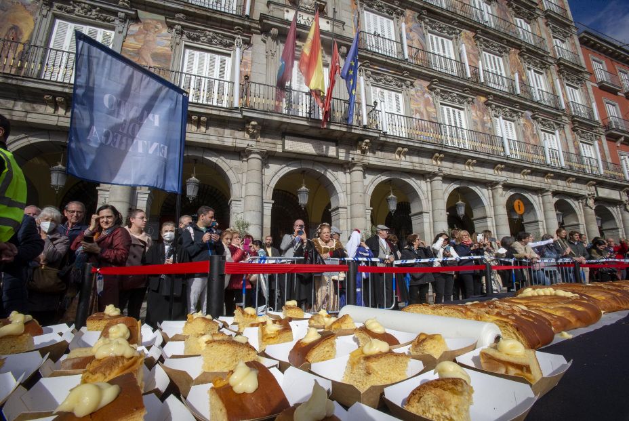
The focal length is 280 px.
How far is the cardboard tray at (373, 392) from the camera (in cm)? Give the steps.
Opposite edges: (309, 368), (423, 371)
Actual span ≈ 33.1 cm
Span in the image = sqrt((423 - 309)^2 + (371 - 368)^2) = 114 px
Depth = focal length * actual span / span in the image = 280 * 33.1 / 114 = 81.3 cm
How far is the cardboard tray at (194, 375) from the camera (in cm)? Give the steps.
Opposite edges: (179, 391), (274, 360)
Actual span ≈ 31.4 cm
Span in the image = sqrt((274 - 179)^2 + (391 - 360)^2) = 100 px
Depth = focal length * actual span / span in the image = 280 * 31.4 / 100 = 87.9 cm
